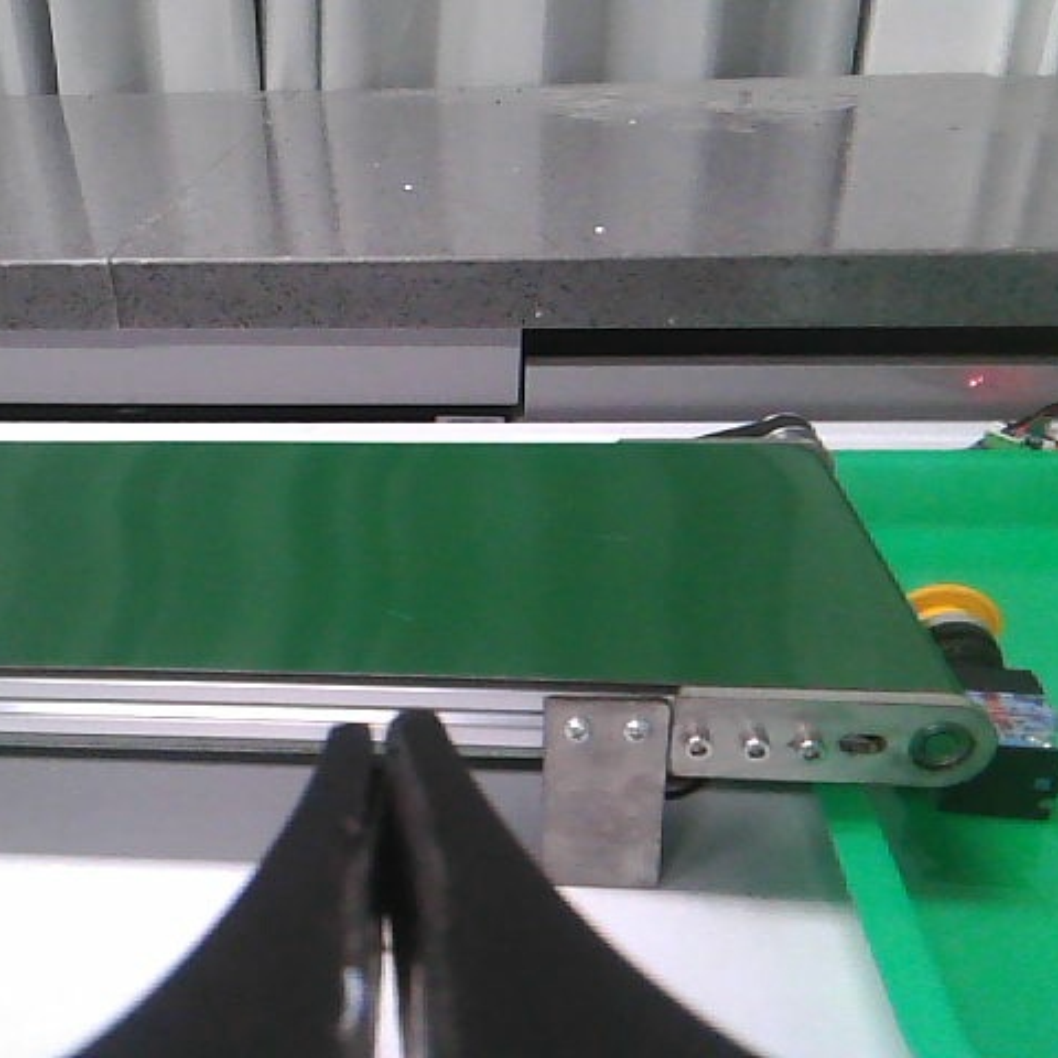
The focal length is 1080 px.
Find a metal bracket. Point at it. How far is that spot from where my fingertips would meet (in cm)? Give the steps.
Where the fingertips would meet: pixel (396, 799), depth ≈ 11.7 cm
Metal bracket: pixel (605, 743), depth ≈ 29.2 cm
Ahead = object depth - fingertip depth = 29.2 - 11.7 = 17.5 cm
Right of the fingertips ≈ 5.7 cm
Down from the fingertips ≈ 3.2 cm
Distance = √(ahead² + right² + down²) = √(17.5² + 5.7² + 3.2²) = 18.7 cm
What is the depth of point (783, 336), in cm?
56.3
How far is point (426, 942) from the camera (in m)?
0.08
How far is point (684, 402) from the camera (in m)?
0.58
